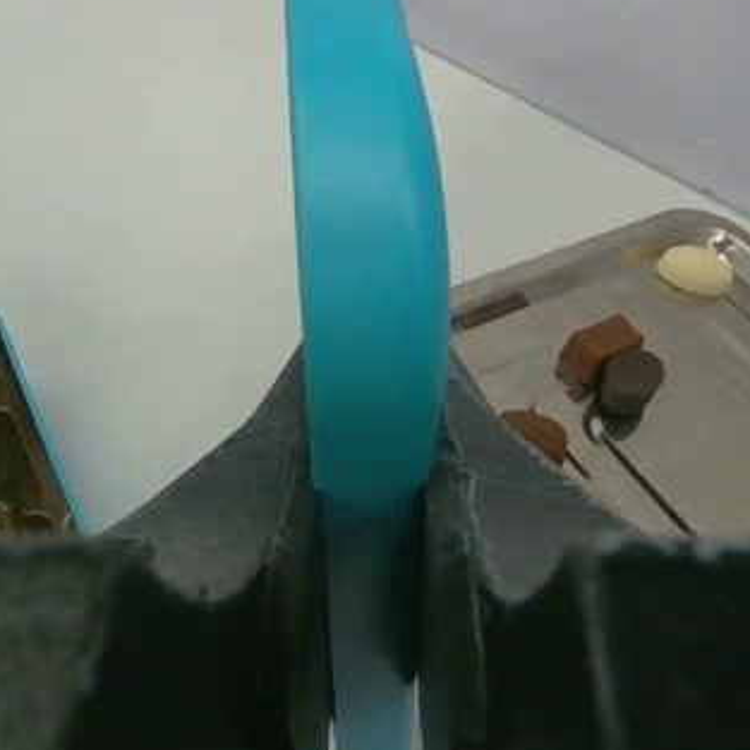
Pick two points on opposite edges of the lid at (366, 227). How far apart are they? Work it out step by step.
Actual size ≈ 1.2 cm
Endpoints: (298, 232), (446, 223)
Apparent size = √((446 - 298)² + (232 - 223)²) = 148 px
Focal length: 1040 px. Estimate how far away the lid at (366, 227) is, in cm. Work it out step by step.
Depth = focal length · actual size / apparent size = 1040 · 1.2 / 148 = 8.4 cm
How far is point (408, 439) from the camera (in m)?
0.09
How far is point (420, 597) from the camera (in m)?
0.10
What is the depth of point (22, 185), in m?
0.50
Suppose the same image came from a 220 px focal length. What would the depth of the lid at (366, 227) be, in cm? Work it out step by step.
Depth = focal length · actual size / apparent size = 220 · 1.2 / 148 = 1.8 cm
